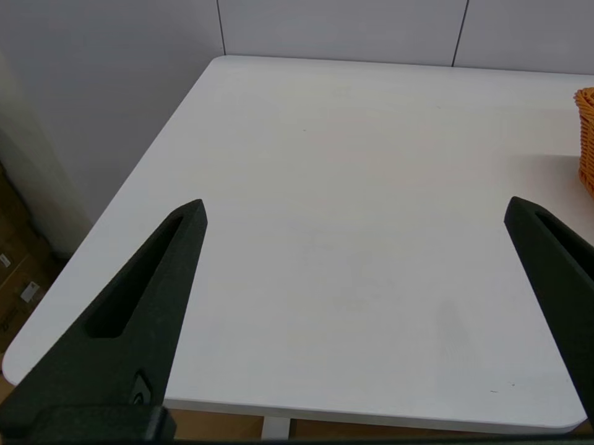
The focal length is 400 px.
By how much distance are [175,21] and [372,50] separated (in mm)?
326

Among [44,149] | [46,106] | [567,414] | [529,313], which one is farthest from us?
[44,149]

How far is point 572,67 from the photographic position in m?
0.643

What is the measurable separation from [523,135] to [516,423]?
0.395 m

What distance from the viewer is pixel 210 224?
0.391 m

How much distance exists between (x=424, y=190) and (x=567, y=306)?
1.170ft

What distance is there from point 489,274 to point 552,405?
0.117 metres

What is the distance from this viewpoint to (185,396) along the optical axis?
0.274m

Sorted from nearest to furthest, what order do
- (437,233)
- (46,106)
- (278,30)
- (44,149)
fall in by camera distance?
(437,233)
(278,30)
(46,106)
(44,149)

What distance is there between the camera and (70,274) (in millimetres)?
352

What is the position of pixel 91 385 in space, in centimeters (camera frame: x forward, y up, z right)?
(6.6, -2.6, -3.2)

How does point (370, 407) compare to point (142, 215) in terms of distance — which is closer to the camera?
point (370, 407)

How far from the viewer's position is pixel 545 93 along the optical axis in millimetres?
603

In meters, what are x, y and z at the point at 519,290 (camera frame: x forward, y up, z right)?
(0.329, -0.059, 0.194)

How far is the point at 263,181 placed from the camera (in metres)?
0.443

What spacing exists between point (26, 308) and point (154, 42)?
32.96 inches

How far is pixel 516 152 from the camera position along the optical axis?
482 mm

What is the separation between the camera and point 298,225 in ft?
1.285

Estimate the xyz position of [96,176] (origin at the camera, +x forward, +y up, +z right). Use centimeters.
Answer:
(93.8, 10.3, -44.6)

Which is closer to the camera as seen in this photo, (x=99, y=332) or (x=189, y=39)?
(x=99, y=332)

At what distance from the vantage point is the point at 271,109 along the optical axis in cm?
55.8

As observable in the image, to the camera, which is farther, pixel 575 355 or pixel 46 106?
pixel 46 106

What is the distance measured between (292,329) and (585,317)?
24.5 centimetres
